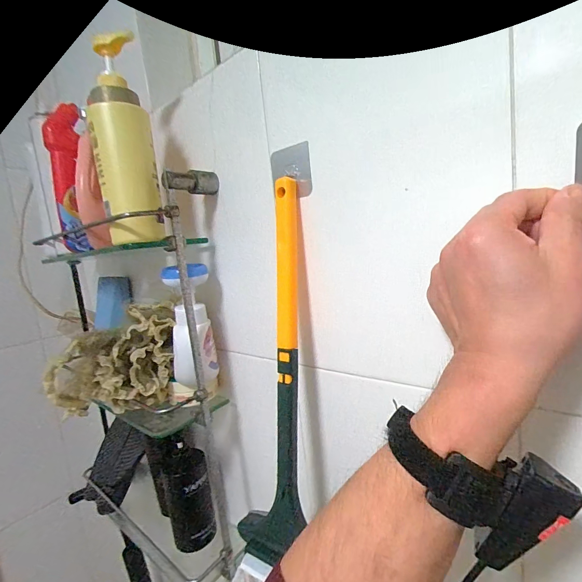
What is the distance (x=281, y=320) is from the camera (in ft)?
1.232

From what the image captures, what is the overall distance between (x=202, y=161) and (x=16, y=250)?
44.4 cm

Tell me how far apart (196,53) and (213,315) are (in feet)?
1.596

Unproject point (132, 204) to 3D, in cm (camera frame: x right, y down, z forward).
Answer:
(-20.4, -11.2, 42.7)

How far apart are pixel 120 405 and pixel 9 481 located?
1.970 ft

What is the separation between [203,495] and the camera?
1.809 feet

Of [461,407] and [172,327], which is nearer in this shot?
[461,407]

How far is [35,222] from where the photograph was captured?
0.593m

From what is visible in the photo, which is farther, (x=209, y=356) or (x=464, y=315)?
(x=209, y=356)

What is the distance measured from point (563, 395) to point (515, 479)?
104mm

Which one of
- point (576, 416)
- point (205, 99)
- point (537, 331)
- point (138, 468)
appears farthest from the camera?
point (138, 468)

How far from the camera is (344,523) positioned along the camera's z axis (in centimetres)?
20.6

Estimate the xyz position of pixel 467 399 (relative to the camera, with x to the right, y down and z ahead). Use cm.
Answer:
(10.4, 6.4, 19.7)

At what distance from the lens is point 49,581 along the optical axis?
93.3 cm

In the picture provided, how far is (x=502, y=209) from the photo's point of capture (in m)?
0.220

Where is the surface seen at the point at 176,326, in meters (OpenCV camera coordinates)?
(-0.168, 0.051, 0.485)

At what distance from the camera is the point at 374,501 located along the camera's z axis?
202 mm

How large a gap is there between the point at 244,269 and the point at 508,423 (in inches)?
16.39

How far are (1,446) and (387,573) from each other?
0.992 metres

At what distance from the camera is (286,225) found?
1.242 ft

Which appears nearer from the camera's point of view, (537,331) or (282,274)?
(537,331)

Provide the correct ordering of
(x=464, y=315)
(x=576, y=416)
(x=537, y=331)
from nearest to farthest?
(x=537, y=331) → (x=464, y=315) → (x=576, y=416)

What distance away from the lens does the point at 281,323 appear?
14.77 inches
